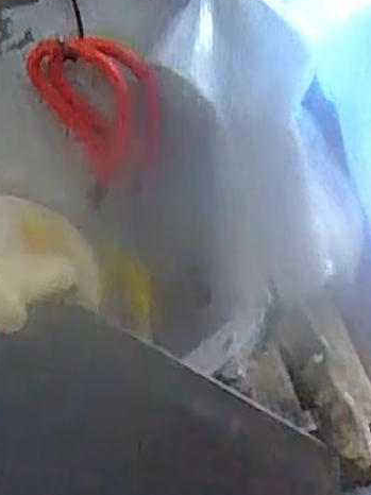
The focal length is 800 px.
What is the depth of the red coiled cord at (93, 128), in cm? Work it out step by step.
Endpoints: (43, 39), (120, 178)
True size ≈ 11.2 cm
Size in the image = sqrt((120 - 43)^2 + (178 - 39)^2) = 159 px
Depth = focal length * true size / size in the image = 800 * 11.2 / 159 = 56.4 cm
